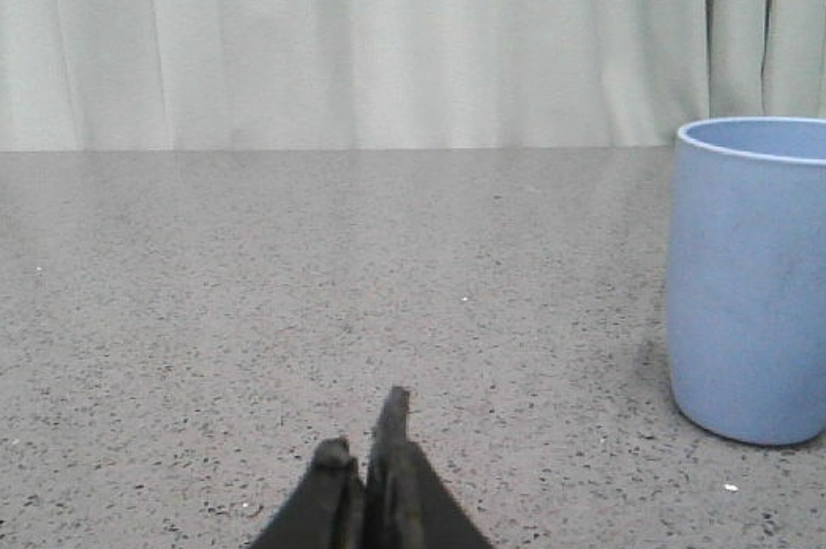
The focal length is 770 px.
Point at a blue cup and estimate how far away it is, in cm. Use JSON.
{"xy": [776, 276], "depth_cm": 24.8}
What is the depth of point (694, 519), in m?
0.24
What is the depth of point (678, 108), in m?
0.75
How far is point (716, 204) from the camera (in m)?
0.25
